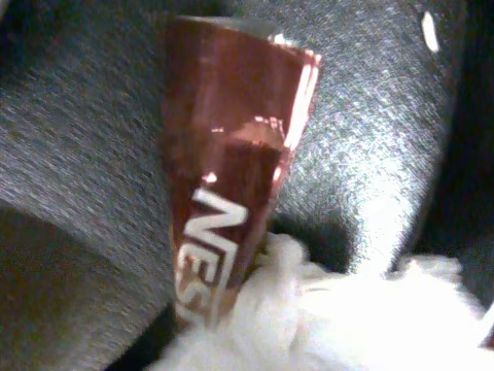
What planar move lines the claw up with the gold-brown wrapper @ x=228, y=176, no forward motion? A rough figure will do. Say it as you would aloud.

zero centimetres left, five centimetres up

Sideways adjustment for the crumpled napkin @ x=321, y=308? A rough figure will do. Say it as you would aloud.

two centimetres right

